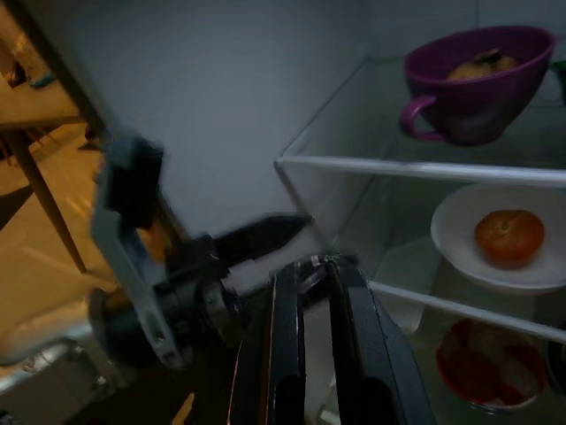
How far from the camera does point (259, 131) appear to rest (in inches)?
12.65

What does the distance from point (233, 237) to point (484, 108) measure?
0.601 feet

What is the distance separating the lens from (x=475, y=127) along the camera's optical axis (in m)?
0.245

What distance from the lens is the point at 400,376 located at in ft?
0.218

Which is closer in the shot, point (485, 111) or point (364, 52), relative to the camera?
point (485, 111)

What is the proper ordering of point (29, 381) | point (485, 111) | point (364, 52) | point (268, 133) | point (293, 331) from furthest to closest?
point (364, 52) > point (268, 133) > point (485, 111) > point (29, 381) > point (293, 331)

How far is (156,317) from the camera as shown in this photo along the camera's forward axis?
17.9 cm

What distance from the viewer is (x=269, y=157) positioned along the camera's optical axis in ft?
1.108

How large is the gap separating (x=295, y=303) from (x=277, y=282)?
0.035 ft

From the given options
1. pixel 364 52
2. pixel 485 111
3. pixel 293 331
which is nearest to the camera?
pixel 293 331

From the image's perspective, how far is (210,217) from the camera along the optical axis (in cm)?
29.2

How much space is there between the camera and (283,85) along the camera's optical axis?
0.336 metres

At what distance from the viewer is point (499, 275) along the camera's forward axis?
0.338 metres

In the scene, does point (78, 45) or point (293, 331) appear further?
point (78, 45)

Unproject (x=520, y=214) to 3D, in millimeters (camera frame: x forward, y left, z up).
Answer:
(351, -234, -6)

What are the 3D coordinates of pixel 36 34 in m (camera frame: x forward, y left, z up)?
(0.190, 0.131, 0.092)

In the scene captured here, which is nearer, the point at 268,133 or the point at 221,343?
the point at 221,343

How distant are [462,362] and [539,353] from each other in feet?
0.284

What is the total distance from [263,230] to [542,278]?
26.6 centimetres

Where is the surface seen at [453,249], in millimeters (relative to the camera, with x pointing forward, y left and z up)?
(369, -176, -42)

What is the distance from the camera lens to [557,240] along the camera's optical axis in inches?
13.30

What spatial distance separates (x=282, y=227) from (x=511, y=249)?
23.9 centimetres

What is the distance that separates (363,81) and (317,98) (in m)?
0.109
